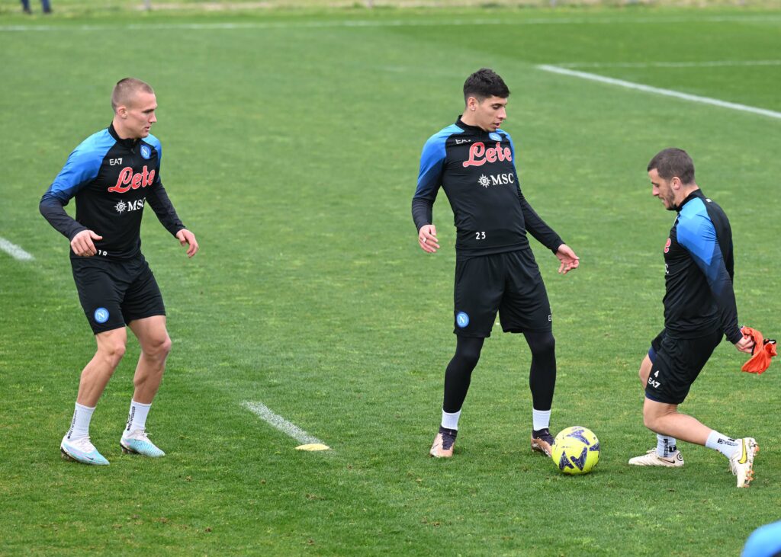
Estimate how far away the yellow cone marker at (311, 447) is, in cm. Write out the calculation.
Edges: (295, 448), (330, 447)
Physical size parallel to the image plane ~ 21.7 cm
Apparent size = sqrt((330 - 295)**2 + (448 - 447)**2) = 35 px
Focal length ~ 2510 px
Depth = focal length * physical size / apparent size = 2510 * 21.7 / 35 = 1556.2 cm
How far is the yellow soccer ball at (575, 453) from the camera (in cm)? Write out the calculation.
Edges: (551, 450), (600, 450)
Physical size parallel to the image plane ~ 28.2 cm
Apparent size = 600 - 551 = 49 px
Depth = focal length * physical size / apparent size = 2510 * 28.2 / 49 = 1444.5 cm
